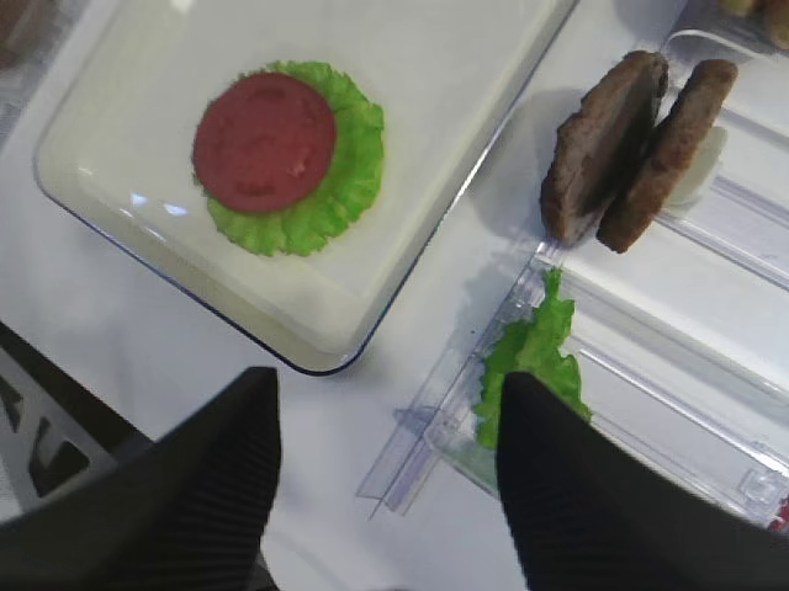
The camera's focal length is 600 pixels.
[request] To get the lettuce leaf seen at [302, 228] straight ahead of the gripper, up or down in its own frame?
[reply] It's down in the gripper's frame.
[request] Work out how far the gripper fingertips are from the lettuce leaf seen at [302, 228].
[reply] Looks like 23.1 centimeters.
